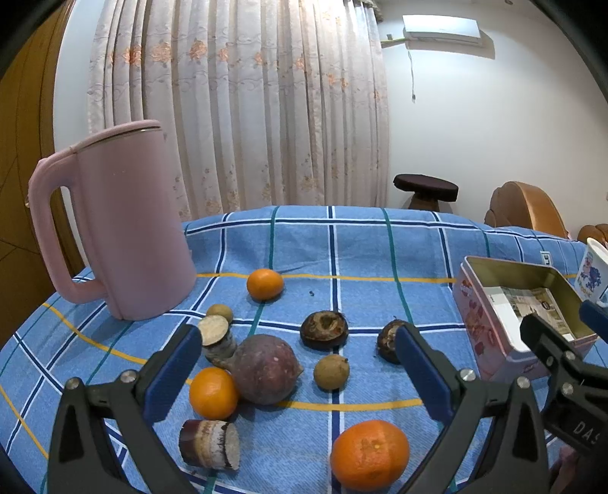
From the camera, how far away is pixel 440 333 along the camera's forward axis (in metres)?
0.190

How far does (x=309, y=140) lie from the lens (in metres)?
1.172

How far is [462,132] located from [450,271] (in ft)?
7.663

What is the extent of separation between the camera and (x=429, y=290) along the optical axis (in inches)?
9.75

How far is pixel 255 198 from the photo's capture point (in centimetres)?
113.5

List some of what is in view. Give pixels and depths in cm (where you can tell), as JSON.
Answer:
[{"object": "purple round fruit", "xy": [266, 368], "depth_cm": 13.1}, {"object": "big orange", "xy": [369, 454]}, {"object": "tall pink kettle", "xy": [125, 224], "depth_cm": 18.4}, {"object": "longan", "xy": [331, 371], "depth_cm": 14.9}]

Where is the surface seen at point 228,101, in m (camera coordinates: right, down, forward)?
(-0.306, -0.702, 0.820)

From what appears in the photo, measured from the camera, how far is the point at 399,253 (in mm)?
276

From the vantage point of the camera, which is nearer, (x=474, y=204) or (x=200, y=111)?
(x=200, y=111)

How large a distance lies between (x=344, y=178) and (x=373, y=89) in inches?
38.84

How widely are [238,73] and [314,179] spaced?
2.575 ft

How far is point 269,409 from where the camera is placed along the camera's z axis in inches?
5.61

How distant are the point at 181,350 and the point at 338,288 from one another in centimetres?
20.1

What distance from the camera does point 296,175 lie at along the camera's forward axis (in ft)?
4.086

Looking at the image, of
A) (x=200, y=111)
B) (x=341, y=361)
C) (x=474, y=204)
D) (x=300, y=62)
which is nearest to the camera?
(x=341, y=361)

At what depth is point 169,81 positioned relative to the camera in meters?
0.567

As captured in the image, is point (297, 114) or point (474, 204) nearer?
point (297, 114)

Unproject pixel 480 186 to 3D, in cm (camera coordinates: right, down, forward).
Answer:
(185.3, -74.3, 172.9)
